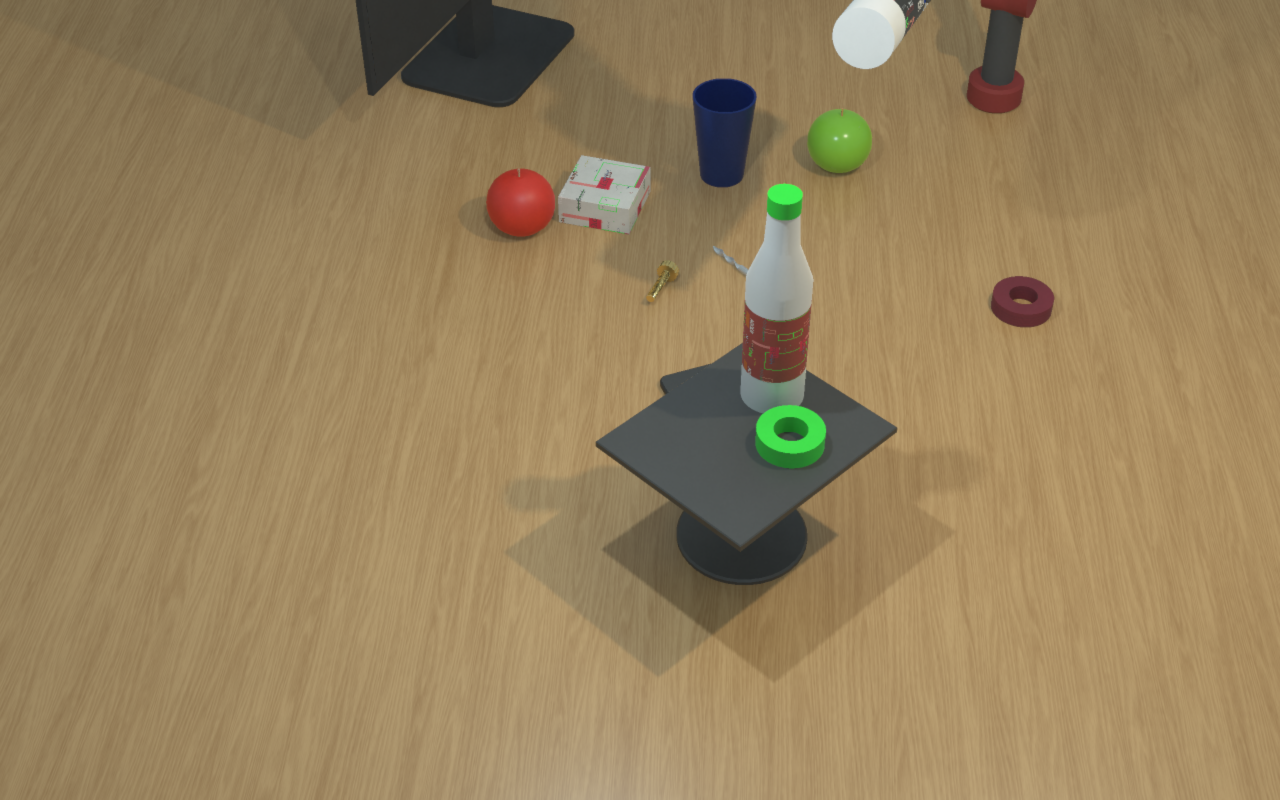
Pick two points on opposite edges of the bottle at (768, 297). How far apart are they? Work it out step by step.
Physical size ≈ 5.8 cm
Endpoints: (745, 296), (811, 300)
Apparent size = sqrt((811 - 745)^2 + (300 - 296)^2) = 66 px
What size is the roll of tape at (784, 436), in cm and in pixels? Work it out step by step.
Physical size ≈ 6.1 cm
Endpoints: (756, 436), (824, 436)
Apparent size = 824 - 756 = 68 px
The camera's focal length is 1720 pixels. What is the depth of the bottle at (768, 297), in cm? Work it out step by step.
Depth = focal length * physical size / apparent size = 1720 * 5.8 / 66 = 151.2 cm
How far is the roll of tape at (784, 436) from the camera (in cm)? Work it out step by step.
Depth = focal length * physical size / apparent size = 1720 * 6.1 / 68 = 154.3 cm
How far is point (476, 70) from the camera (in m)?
2.28
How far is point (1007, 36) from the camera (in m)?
2.15
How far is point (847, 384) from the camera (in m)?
1.84
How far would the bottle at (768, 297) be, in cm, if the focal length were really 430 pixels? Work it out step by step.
Depth = focal length * physical size / apparent size = 430 * 5.8 / 66 = 37.8 cm
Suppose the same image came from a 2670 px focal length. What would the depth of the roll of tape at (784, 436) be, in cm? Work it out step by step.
Depth = focal length * physical size / apparent size = 2670 * 6.1 / 68 = 239.5 cm
